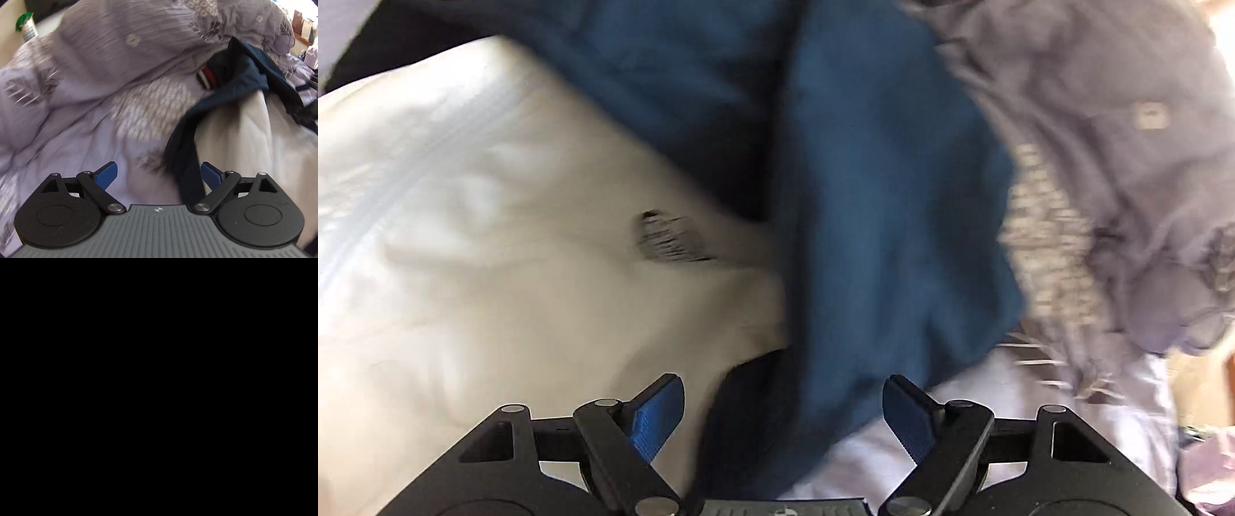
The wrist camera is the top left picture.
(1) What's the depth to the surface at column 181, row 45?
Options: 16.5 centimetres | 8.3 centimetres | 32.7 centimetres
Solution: 32.7 centimetres
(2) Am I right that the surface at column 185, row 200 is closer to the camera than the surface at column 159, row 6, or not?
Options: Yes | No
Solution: Yes
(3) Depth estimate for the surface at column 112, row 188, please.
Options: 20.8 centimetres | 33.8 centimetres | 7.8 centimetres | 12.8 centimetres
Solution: 20.8 centimetres
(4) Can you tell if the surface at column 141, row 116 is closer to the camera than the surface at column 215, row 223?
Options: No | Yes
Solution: No
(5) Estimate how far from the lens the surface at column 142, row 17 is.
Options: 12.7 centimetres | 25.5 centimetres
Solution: 25.5 centimetres
